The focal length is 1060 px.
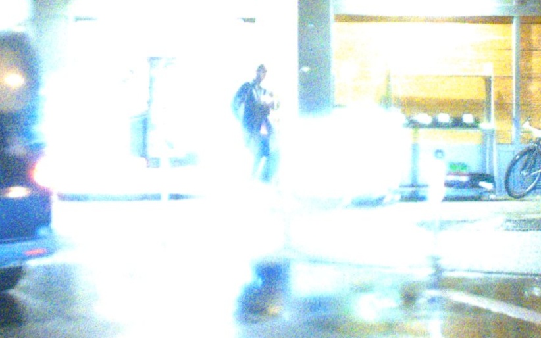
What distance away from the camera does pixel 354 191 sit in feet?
46.3

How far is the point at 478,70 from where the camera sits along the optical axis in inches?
592

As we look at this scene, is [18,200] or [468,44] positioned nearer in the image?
[18,200]

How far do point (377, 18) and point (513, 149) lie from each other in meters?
2.62

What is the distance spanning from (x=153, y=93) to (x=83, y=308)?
4247 millimetres

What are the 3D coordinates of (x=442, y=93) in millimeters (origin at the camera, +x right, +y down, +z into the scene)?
(2425, -1023, 15005)

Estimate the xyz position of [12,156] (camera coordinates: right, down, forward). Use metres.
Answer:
(-1.73, -0.08, 7.07)

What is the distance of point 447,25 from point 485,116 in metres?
1.33

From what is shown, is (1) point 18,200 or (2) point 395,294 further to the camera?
(2) point 395,294

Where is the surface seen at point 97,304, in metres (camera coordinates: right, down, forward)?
(-2.47, 1.84, 15.35)

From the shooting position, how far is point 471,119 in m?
14.9

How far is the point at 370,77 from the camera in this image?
1481 cm

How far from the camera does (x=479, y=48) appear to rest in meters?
15.0

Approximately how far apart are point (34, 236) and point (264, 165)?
7081mm

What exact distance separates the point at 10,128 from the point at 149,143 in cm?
1093

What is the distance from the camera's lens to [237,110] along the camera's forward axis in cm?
1386

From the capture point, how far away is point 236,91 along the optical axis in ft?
45.6

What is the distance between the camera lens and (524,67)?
15140 mm

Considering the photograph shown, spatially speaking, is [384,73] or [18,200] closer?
[18,200]

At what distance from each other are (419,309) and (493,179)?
1.98 m

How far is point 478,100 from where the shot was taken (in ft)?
49.5
